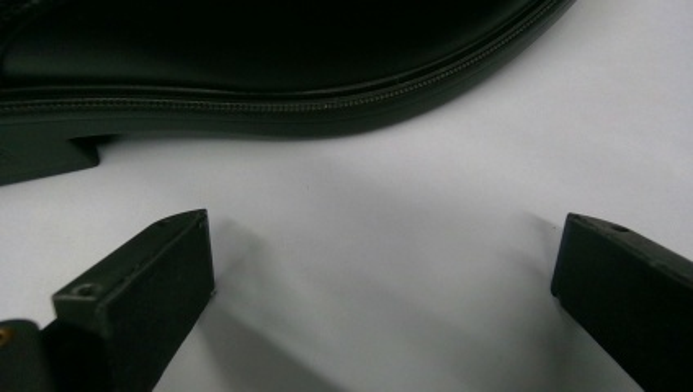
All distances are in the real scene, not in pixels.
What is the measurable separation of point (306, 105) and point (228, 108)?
0.027 metres

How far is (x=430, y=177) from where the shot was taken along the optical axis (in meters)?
0.141

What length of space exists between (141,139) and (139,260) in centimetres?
10.2

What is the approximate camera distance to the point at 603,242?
0.079 meters

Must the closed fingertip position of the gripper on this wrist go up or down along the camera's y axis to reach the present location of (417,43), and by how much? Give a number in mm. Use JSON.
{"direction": "up", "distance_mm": 62}

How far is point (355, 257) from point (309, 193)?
0.031m

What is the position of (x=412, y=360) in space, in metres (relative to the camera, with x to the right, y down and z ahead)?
(0.023, 0.054, 0.118)

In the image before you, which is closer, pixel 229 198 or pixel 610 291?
pixel 610 291

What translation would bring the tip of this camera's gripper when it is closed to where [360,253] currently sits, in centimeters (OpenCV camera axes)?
(-0.3, 1.3, 1.8)

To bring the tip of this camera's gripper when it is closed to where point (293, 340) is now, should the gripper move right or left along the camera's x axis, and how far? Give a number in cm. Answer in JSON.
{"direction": "left", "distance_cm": 2.6}

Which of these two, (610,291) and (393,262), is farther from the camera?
(393,262)

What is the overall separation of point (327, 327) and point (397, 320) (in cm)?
2.4

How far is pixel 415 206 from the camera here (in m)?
0.137

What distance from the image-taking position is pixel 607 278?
79mm

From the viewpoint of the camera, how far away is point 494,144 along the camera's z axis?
0.147 m

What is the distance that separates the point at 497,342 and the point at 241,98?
0.394ft

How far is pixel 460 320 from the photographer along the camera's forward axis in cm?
12.2

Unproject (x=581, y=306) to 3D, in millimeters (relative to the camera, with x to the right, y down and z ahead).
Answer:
(59, 27, 87)

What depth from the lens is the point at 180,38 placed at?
104 mm

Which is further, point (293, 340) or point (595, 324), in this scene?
point (293, 340)

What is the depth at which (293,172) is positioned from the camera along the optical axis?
0.143 meters

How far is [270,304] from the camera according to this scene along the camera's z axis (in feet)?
0.407

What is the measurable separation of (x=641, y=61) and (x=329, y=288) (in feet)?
0.573

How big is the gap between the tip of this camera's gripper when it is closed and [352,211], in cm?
2.5

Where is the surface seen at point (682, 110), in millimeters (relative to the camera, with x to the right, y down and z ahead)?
(145, -37, 151)
